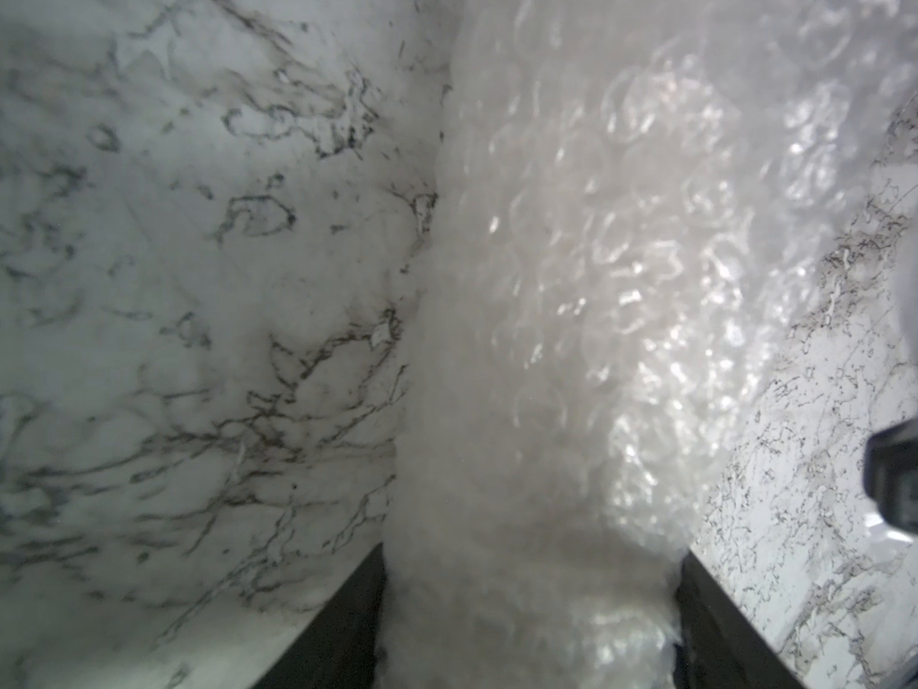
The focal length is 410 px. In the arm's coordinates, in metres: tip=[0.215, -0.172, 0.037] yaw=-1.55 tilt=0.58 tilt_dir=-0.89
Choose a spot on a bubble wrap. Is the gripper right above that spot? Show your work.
Bubble wrap: at (670, 105)
Where the gripper would land: (474, 504)
Gap right in the picture: about 0.008 m
Gap up in the picture: about 0.085 m
Picture right, in the arm's axes = (cos(yaw), sin(yaw)) = (cos(-1.55), sin(-1.55)) = (0.021, -1.000)
Picture up, in the arm's axes = (-sin(yaw), cos(yaw)) = (1.000, 0.021)
Move = gap right * picture right + gap up * picture up = 0.008 * (0.021, -1.000) + 0.085 * (1.000, 0.021) = (0.085, -0.006) m
Target = tip + move = (0.215, -0.172) + (0.085, -0.006) = (0.300, -0.178) m
Length of the move = sqrt(0.085^2 + (-0.006)^2) = 0.085 m
Lined up (within 0.02 m)? 0.085 >= 0.02, so no
